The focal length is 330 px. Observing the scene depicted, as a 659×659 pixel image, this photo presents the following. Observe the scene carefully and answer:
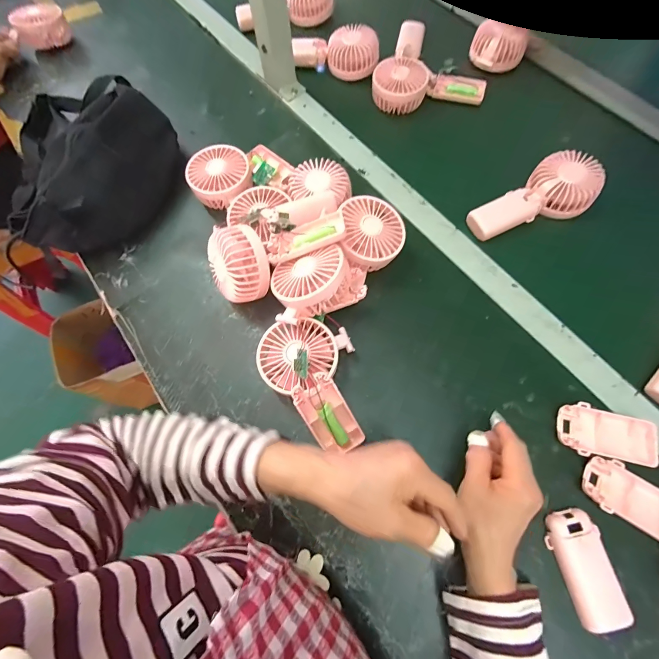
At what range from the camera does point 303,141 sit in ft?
1.763

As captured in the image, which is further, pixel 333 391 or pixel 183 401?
pixel 183 401

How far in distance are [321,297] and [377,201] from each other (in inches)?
6.01

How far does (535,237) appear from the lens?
0.547 metres

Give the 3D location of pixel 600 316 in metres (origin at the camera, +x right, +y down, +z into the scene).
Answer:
(0.373, -0.018, 0.459)

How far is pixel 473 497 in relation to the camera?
30.6 centimetres

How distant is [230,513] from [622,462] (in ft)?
1.349

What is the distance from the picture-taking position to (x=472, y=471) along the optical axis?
0.318 metres

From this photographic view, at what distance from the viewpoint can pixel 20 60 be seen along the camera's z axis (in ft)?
2.031

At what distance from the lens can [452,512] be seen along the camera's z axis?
0.826 ft

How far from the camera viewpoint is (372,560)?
33.4 cm

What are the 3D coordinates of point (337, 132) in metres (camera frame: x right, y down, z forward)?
(0.014, -0.314, 0.532)

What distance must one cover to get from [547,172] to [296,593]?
0.565 m

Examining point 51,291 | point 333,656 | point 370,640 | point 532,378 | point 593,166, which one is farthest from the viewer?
point 51,291

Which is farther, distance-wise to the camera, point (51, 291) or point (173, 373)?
point (51, 291)

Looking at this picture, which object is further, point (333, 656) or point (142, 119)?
point (142, 119)

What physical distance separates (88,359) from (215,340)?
72.2 centimetres

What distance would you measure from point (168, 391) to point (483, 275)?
422mm

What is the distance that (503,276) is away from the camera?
0.437m

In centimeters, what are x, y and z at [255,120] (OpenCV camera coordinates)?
(-12.4, -35.0, 55.9)

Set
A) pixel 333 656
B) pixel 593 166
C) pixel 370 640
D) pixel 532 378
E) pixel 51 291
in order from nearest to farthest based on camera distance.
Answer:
1. pixel 333 656
2. pixel 370 640
3. pixel 532 378
4. pixel 593 166
5. pixel 51 291

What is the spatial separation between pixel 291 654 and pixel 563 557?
27.7 centimetres

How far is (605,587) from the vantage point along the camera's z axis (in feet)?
1.028
